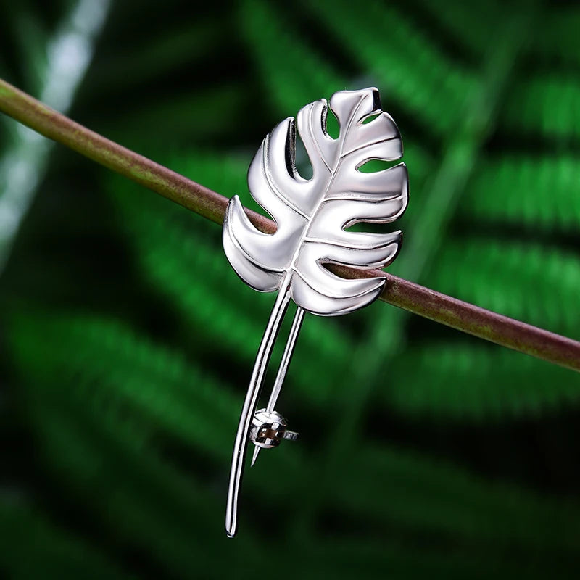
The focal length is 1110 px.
[INFO] approx. length of the leaf-shaped pendant near (314, 236): 5.0 centimetres
[INFO] the leaf-shaped pendant near (314, 236) grip opening: 1.9 centimetres
